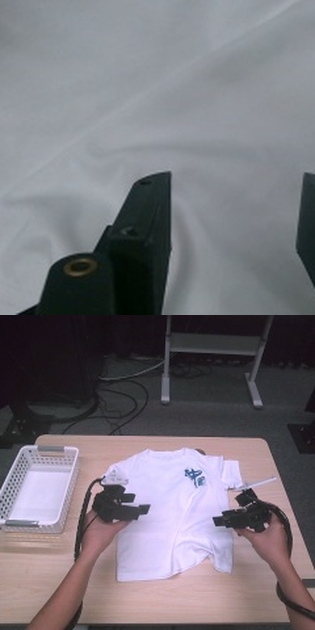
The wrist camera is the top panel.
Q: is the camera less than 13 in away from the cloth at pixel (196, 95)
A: yep
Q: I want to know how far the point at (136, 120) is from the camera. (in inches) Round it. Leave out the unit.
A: 8
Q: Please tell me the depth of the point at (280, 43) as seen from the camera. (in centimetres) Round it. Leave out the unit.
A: 19
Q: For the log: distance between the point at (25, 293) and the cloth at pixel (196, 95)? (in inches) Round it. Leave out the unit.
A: 5
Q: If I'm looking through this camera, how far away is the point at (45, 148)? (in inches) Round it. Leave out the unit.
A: 8
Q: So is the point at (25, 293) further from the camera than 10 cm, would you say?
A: yep
